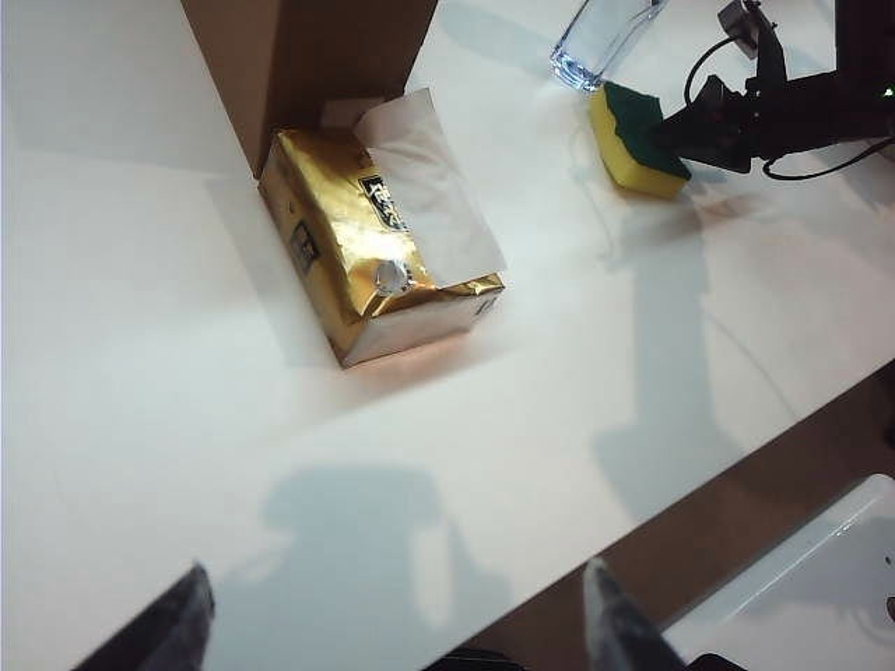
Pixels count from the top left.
gripper lateral delta to the tissue pack located at (381, 306) - Left 3.6 cm.
the tissue pack located at (381, 306) camera distance - 34.4 cm.
